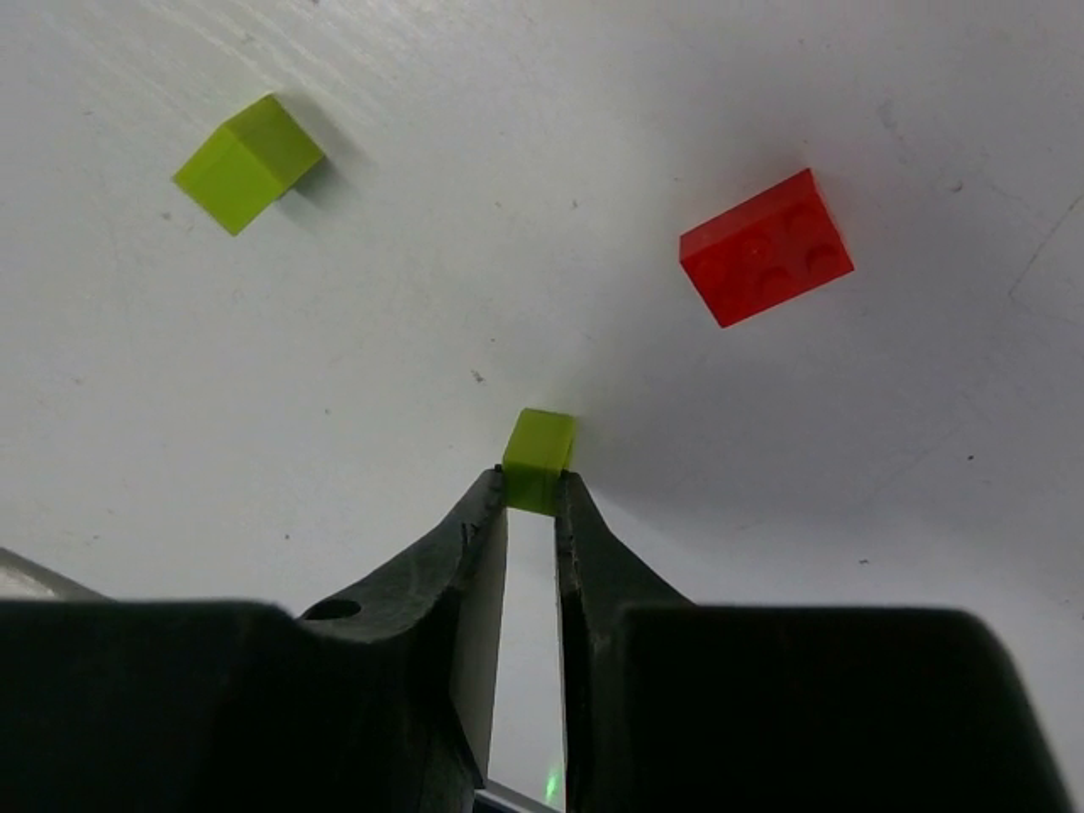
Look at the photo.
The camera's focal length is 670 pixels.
how long the small yellow-green lego seen at 258,153 in real life
1: 10 cm
2: 2 cm
3: 5 cm
2
Depth estimate for the small yellow-green lego seen at 258,153, please.
1: 7 cm
2: 11 cm
2
